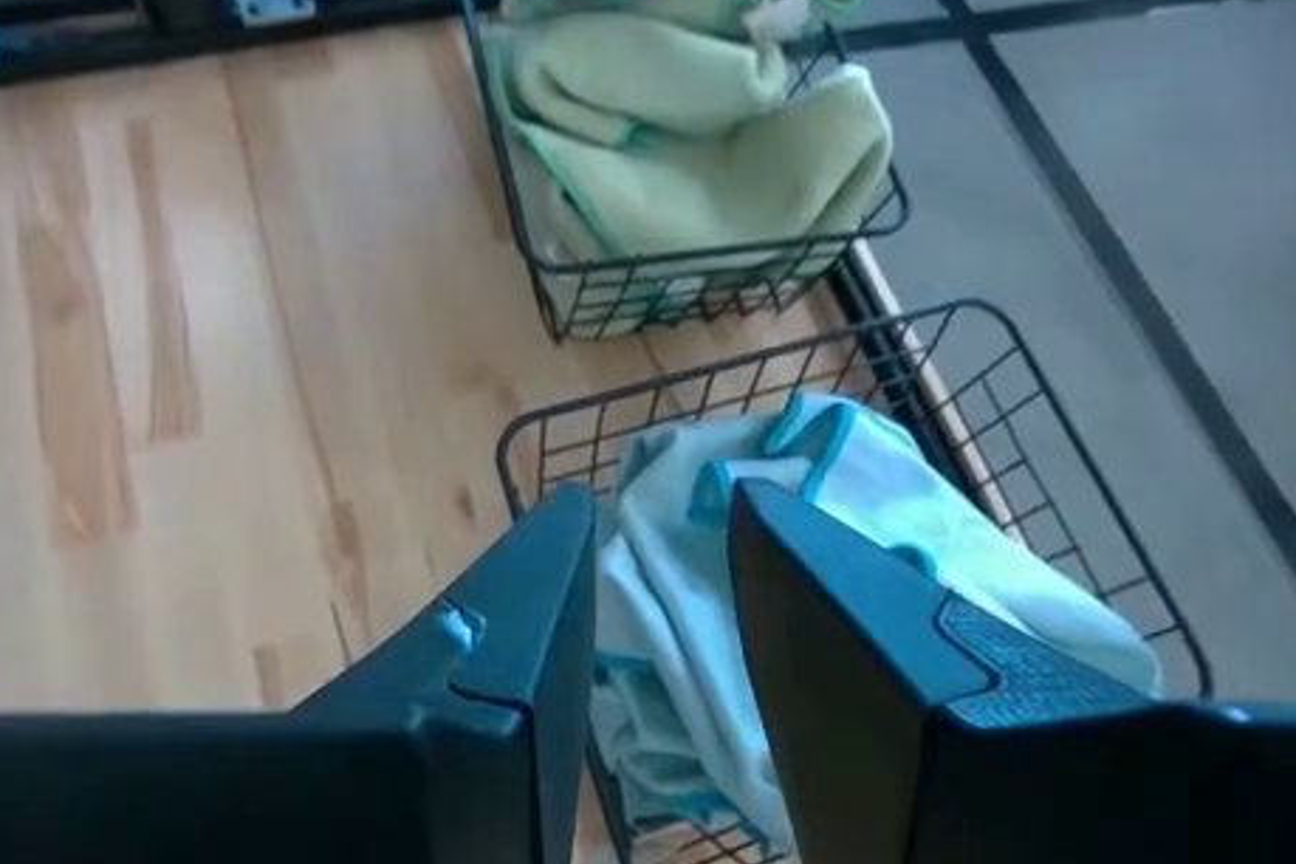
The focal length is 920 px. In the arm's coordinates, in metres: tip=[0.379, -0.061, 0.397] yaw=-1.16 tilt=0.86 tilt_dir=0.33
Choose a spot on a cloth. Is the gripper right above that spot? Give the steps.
Cloth: pixel (673, 707)
Spot straight below the gripper: (541, 797)
Error right in the image ≈ 0.050 m
Error up in the image ≈ 0.027 m
Image right, in the arm's axes = (cos(yaw), sin(yaw)) = (cos(-1.16), sin(-1.16)) = (0.399, -0.917)
Image up, in the arm's axes = (-sin(yaw), cos(yaw)) = (0.917, 0.399)
Move = error right × image right + error up × image up = 0.050 × (0.399, -0.917) + 0.027 × (0.917, 0.399) = (0.045, -0.035) m
New position = tip + move = (0.379, -0.061) + (0.045, -0.035) = (0.424, -0.096) m
Length of the move = √(0.045² + (-0.035)²) = 0.057 m
Lined up (within 0.02 m)? 0.057 ≥ 0.02, so no
